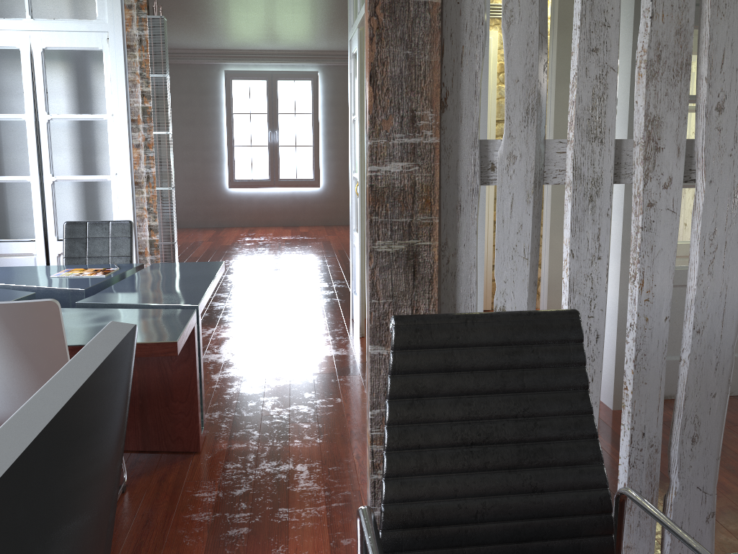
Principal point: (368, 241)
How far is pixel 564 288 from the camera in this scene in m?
1.73

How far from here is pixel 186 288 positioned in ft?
10.8

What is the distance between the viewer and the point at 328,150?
36.9 ft

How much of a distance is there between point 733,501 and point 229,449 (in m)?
2.12

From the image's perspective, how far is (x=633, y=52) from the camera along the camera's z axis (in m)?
3.10

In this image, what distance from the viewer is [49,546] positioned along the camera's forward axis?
372mm

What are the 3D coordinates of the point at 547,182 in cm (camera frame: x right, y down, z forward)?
(47, -16, 169)

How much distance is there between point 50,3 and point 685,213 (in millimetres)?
5324

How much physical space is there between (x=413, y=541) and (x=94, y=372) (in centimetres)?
101

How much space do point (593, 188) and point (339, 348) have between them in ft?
9.74

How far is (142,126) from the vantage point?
14.9 feet

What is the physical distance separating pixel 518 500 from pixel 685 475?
0.82 metres

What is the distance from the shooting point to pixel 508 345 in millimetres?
1365

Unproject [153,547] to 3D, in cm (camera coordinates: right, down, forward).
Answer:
(-75, 107, 223)

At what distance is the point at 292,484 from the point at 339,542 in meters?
0.44

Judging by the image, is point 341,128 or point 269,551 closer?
point 269,551

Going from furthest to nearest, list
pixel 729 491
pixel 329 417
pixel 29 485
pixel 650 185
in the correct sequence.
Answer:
pixel 329 417 → pixel 729 491 → pixel 650 185 → pixel 29 485

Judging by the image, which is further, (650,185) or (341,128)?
(341,128)

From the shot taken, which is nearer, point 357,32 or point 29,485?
point 29,485

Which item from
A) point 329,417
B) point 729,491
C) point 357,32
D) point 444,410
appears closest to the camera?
point 444,410

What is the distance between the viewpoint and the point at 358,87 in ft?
14.5

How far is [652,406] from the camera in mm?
1806

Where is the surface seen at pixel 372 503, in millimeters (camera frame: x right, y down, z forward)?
(11, 699, 1701)
